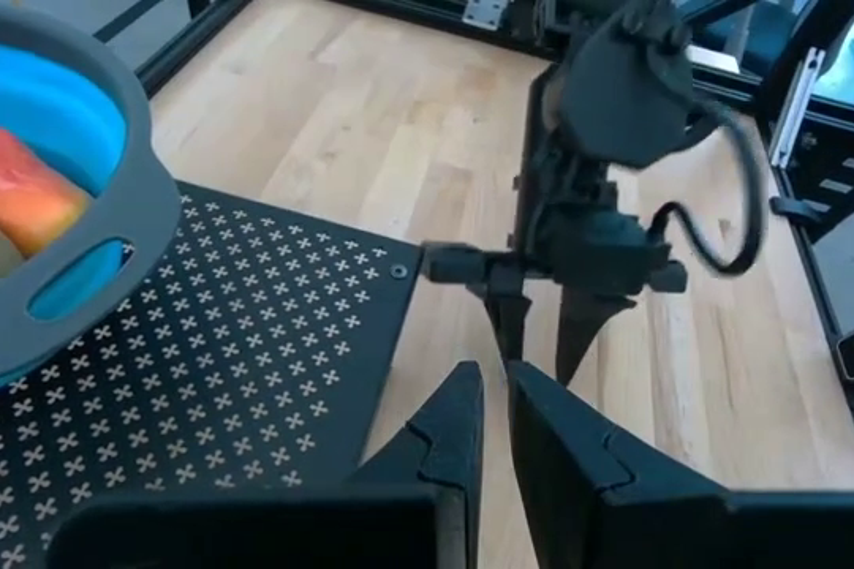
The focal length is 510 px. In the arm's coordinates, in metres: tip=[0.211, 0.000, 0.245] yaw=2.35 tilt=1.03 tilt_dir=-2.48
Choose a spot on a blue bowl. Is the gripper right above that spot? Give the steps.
Blue bowl: at (26, 76)
Going straight down, the gripper lands: below the image
Error right in the image: about -0.194 m
Error up in the image: about 0.168 m
Image right, in the arm's axes = (cos(yaw), sin(yaw)) = (cos(2.35), sin(2.35)) = (-0.703, 0.711)
Image up, in the arm's axes = (-sin(yaw), cos(yaw)) = (-0.711, -0.703)
Move = error right * image right + error up * image up = -0.194 * (-0.703, 0.711) + 0.168 * (-0.711, -0.703) = (0.017, -0.256) m
Target = tip + move = (0.211, 0.000) + (0.017, -0.256) = (0.228, -0.256) m
Distance to move = sqrt(0.017^2 + (-0.256)^2) = 0.257 m
Lined up (within 0.02 m)? 0.257 >= 0.02, so no
